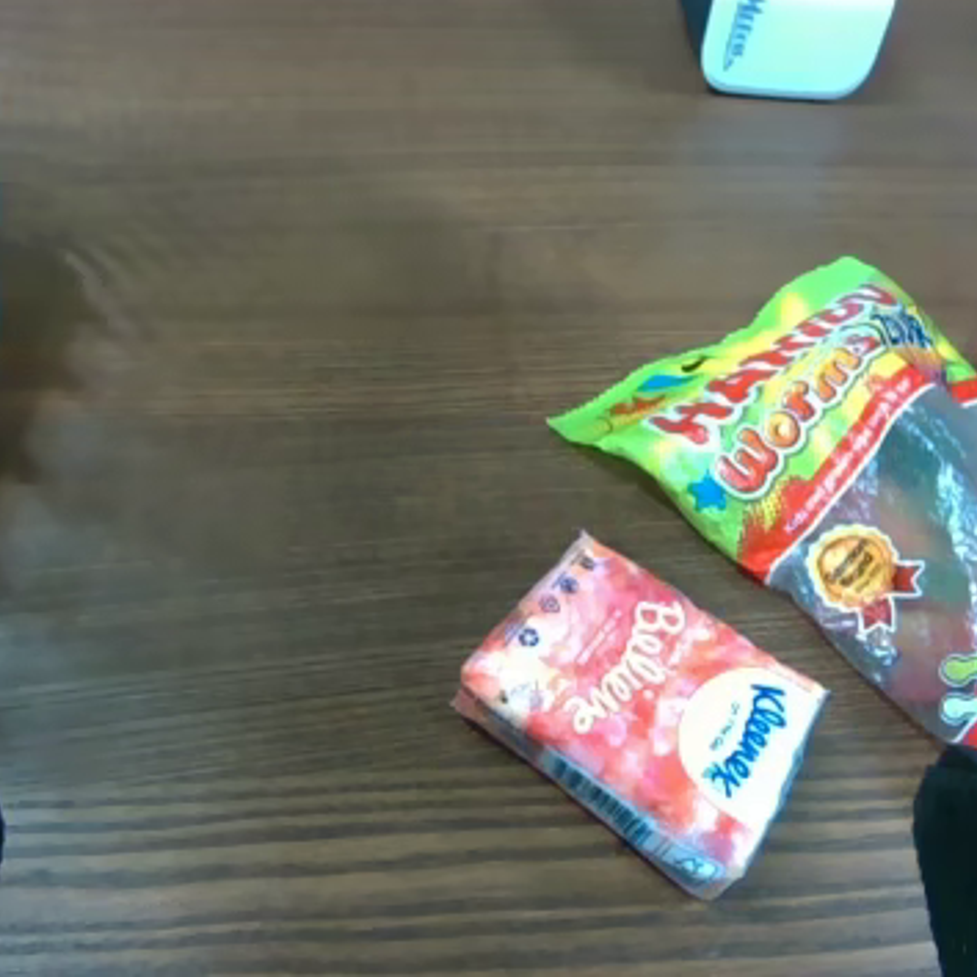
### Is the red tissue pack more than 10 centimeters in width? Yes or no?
No

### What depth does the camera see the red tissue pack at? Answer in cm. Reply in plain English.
It's 20.3 centimeters away.

